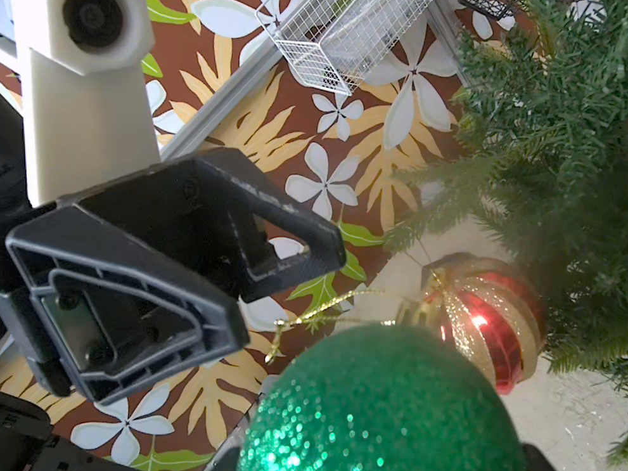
How far away does the point at column 102, row 274 sit from the point where this was shot?
1: 0.142 metres 2: 0.512 metres 3: 0.973 metres 4: 0.269 metres

1: 0.142 metres

How far away does the point at column 383, row 462 sit from the point where this was shot?
1: 0.120 metres 2: 0.037 metres 3: 0.067 metres

3: 0.067 metres

How far away does the point at column 605, row 407 sit from the point where this was shot?
1: 0.805 metres 2: 0.411 metres

2: 0.411 metres

